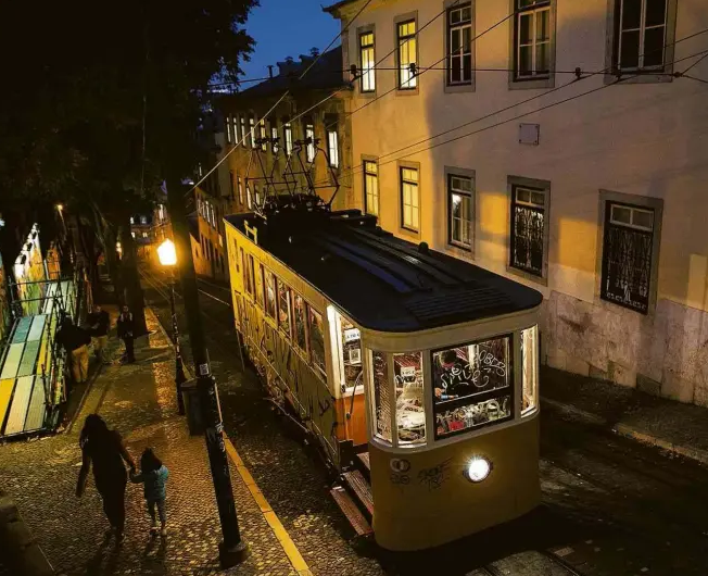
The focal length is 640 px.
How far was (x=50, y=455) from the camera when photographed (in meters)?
9.71

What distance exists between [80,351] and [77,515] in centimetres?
634

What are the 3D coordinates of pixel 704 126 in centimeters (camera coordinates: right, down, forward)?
(472, -217, 854)

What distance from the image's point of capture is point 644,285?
991 cm

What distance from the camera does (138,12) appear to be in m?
10.9

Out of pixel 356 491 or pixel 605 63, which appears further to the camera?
pixel 605 63

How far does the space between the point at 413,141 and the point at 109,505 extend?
11.0 metres

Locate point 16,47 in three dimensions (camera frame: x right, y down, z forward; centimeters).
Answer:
(-575, -410, 1088)

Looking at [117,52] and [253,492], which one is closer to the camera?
[253,492]

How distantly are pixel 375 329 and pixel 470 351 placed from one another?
1.00 m

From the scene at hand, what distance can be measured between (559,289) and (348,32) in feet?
33.2

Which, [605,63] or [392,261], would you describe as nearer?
[392,261]

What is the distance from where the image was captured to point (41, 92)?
11487 millimetres

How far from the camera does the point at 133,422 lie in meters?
11.0

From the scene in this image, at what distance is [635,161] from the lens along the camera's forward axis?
31.6 feet

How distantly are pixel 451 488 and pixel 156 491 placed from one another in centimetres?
332

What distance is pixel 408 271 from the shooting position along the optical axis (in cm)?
726

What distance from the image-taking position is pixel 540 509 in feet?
23.0

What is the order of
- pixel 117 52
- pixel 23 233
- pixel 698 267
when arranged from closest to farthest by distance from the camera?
pixel 698 267, pixel 117 52, pixel 23 233

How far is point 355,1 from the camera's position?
16.8 meters

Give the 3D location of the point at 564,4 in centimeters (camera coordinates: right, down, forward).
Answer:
(349, -470, 1056)

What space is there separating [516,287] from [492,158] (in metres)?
6.60

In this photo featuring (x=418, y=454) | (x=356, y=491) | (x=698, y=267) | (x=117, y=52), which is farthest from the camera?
(x=117, y=52)
